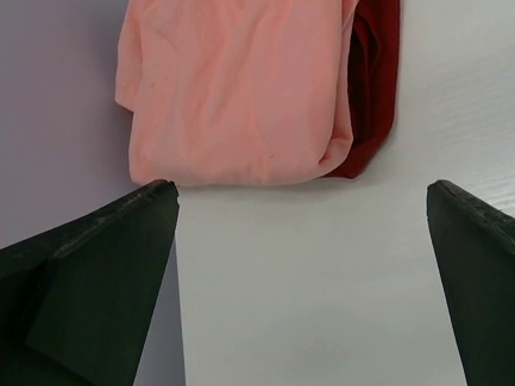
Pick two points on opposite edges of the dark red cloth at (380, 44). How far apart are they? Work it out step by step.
Real size ≈ 3.5 cm
Edge pixels: (351, 41), (399, 47)
Apparent size = √((399 - 351)² + (47 - 41)²) = 48 px
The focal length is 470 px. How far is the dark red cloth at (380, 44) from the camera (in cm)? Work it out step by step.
Distance = focal length · real size / apparent size = 470 · 3.5 / 48 = 34.3 cm
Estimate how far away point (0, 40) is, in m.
0.40
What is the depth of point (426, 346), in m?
0.28
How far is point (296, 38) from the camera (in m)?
0.31
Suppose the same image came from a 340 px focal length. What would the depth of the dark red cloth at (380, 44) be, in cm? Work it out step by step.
Distance = focal length · real size / apparent size = 340 · 3.5 / 48 = 24.8 cm
